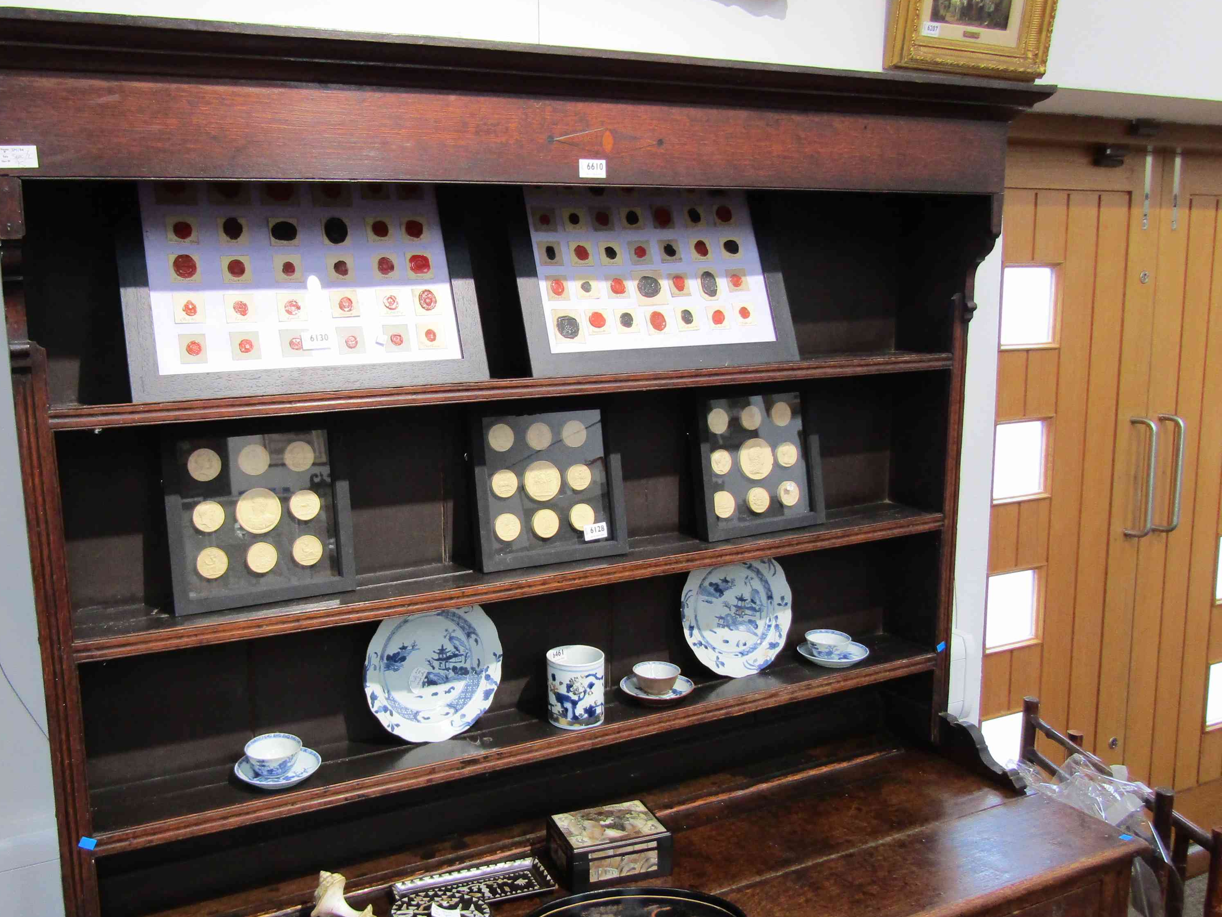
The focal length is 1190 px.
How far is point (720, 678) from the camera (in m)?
2.130
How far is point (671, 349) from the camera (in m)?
1.939
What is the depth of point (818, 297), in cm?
219.1
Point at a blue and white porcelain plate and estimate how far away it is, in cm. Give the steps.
Pixel: (433, 672)
Endpoints: (375, 715), (495, 628)
Size in the image = √((495 - 375)² + (715 - 628)²) = 148 px
Real size ≈ 24.2 cm
Distance = focal length · real size / size in the image = 1190 · 24.2 / 148 = 194.6 cm
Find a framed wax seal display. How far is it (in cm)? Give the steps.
Pixel: (293, 291)
Endpoints: (120, 285), (475, 294)
Size in the image = √((475 - 120)² + (294 - 285)²) = 355 px
Real size ≈ 52.1 cm
Distance = focal length · real size / size in the image = 1190 · 52.1 / 355 = 174.6 cm
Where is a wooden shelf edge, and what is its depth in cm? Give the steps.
Pixel: (495, 389)
Endpoints: (49, 419), (950, 359)
Size in the image = √((950 - 49)² + (419 - 359)²) = 903 px
Real size ≈ 130.0 cm
Distance = focal length · real size / size in the image = 1190 · 130.0 / 903 = 171.3 cm
